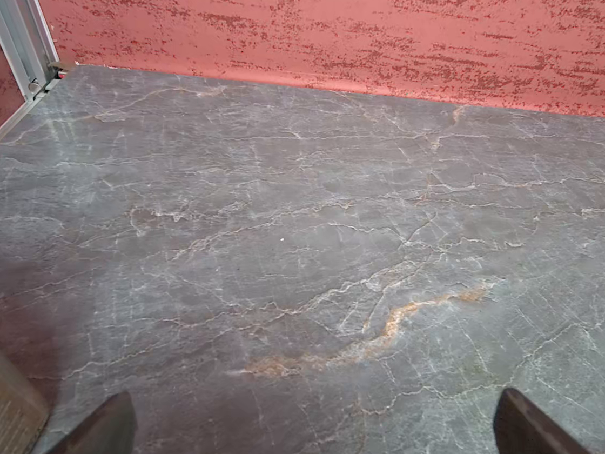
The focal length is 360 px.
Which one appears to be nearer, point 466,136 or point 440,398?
point 440,398

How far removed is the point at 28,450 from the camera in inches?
6.65

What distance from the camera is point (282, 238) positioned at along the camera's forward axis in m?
0.263

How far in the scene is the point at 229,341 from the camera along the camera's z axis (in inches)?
8.29

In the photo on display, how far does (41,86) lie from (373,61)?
0.378 m

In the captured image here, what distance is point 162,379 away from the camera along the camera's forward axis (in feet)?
0.639

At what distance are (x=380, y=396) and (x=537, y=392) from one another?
91 millimetres

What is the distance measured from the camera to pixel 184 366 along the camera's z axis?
200 mm

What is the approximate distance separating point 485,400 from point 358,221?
0.134m

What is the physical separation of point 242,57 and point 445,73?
0.804 ft

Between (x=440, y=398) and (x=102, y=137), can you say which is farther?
(x=102, y=137)

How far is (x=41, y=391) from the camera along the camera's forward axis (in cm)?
18.7

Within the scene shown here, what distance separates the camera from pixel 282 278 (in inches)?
9.48

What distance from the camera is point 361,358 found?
21.1 cm

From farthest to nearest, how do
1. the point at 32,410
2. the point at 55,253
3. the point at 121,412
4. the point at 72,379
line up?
the point at 55,253, the point at 72,379, the point at 32,410, the point at 121,412

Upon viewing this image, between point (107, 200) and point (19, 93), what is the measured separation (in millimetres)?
257

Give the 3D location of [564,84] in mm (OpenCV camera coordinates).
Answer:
(326, -167, 433)

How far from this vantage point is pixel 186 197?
28.1 centimetres

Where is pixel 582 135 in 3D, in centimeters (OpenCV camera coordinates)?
(31.5, -9.6, 39.5)

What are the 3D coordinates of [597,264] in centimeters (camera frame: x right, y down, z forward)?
(22.6, 2.6, 27.3)

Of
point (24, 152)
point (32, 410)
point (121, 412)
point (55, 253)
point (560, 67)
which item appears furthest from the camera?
point (560, 67)

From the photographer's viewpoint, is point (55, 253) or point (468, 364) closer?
point (468, 364)

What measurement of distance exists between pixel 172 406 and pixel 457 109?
38.6cm
